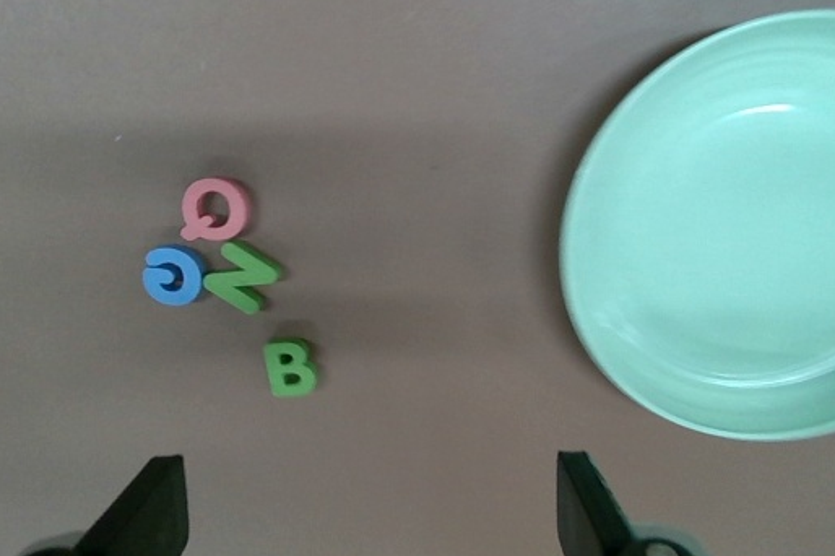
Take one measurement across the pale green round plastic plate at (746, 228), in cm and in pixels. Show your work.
Actual size ≈ 19.4 cm
Edges: (744, 23), (744, 438)
Size in pixels = 438 − 23 = 415 px
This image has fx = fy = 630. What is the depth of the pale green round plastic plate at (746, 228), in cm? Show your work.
Distance = focal length × actual size / size in pixels = 630 × 19.4 / 415 = 29.5 cm
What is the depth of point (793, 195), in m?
0.296
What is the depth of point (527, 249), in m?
0.314
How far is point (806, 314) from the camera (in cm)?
30.9
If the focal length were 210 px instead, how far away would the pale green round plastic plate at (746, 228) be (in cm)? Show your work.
Distance = focal length × actual size / size in pixels = 210 × 19.4 / 415 = 9.8 cm
